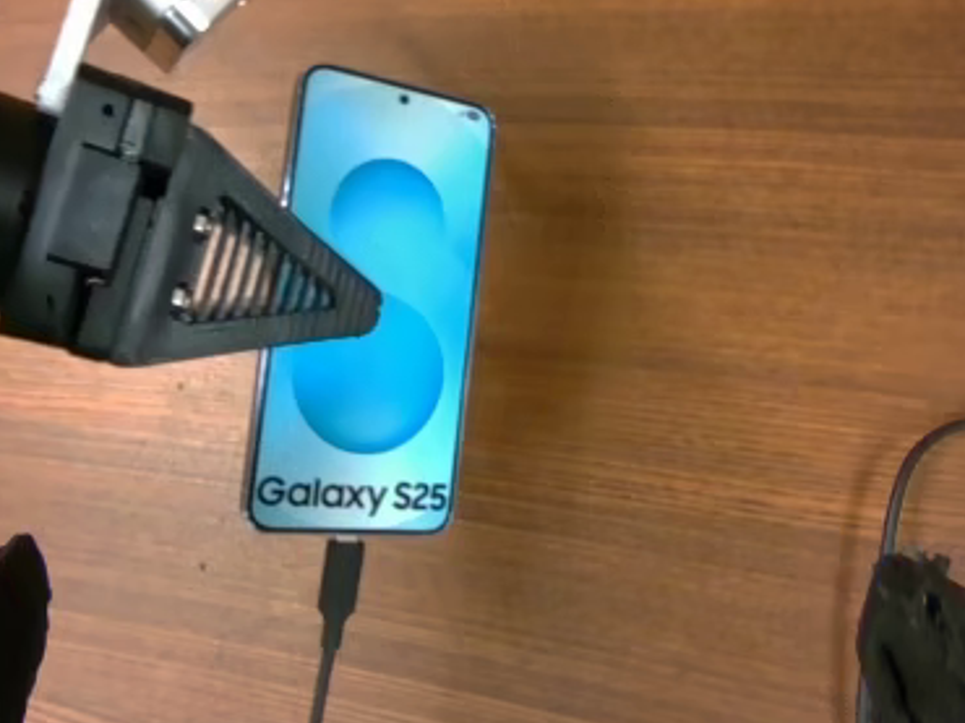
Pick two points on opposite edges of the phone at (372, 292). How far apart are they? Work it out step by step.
Real size ~ 14.0 cm
Endpoints: (344, 534), (396, 85)
Size in the image = sqrt((396 - 344)**2 + (534 - 85)**2) = 452 px
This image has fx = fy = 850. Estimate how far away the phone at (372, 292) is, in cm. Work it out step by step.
Depth = focal length * real size / size in the image = 850 * 14.0 / 452 = 26.3 cm
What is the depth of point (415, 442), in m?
0.264
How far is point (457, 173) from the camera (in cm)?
26.8
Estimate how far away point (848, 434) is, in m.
0.310
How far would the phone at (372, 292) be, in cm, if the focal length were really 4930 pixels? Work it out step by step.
Depth = focal length * real size / size in the image = 4930 * 14.0 / 452 = 152.7 cm
